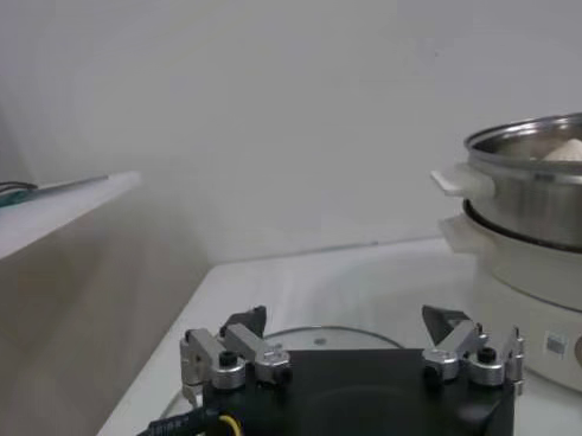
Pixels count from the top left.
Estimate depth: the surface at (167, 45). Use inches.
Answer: I'd say 26.2 in.
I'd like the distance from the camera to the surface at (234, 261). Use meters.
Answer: Depth: 0.779 m.
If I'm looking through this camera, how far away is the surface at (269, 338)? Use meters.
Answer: Depth: 0.505 m.
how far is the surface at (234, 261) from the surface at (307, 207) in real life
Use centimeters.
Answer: About 18.3 cm apart.
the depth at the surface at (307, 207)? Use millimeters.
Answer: Roughly 731 mm.
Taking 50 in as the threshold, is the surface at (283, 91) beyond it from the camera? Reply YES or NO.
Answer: NO
